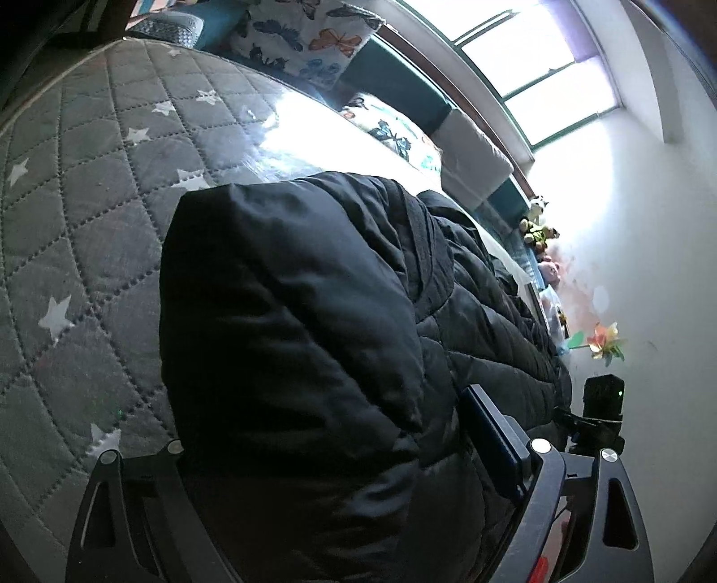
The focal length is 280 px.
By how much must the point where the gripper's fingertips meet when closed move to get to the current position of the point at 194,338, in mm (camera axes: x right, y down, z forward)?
(-39, -29, -74)

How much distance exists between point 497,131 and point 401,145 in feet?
5.694

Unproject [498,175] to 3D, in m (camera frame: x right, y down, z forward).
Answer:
(0.913, -0.904, 1.488)

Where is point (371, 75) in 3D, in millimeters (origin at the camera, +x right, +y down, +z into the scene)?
(61, -1230, 1035)

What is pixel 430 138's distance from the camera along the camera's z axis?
1319 mm

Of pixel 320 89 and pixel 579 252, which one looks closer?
pixel 320 89

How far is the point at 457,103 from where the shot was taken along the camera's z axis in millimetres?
1436

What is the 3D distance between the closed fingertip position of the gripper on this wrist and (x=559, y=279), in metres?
2.242

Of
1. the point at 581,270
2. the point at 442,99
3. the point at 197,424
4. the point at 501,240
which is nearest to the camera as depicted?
the point at 197,424

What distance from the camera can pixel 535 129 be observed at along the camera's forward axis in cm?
198.1

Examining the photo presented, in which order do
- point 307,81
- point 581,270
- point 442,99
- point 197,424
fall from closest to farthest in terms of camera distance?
point 197,424, point 307,81, point 442,99, point 581,270

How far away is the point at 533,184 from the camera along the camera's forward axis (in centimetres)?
212.8

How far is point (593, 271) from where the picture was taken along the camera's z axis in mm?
1517

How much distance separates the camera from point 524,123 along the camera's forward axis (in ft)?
6.352

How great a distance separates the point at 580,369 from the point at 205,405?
208.0 centimetres

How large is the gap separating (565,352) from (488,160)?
135.6 cm

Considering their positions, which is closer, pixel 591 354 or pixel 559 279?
pixel 591 354

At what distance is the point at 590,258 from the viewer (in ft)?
5.107

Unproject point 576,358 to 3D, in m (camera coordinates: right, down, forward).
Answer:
(1.495, 0.315, 1.459)

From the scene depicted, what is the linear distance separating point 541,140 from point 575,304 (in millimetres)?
1917

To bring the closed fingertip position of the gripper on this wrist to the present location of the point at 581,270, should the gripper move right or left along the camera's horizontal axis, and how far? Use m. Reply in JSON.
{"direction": "right", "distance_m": 1.709}

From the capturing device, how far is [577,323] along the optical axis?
5.059ft

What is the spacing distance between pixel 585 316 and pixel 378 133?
1.811m

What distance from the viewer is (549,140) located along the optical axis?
201.9cm

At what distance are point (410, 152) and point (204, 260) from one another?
3.920ft

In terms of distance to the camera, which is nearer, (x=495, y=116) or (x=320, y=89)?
(x=320, y=89)

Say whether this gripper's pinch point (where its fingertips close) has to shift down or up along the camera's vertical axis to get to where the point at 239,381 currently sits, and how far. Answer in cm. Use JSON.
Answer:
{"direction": "up", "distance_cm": 1.9}
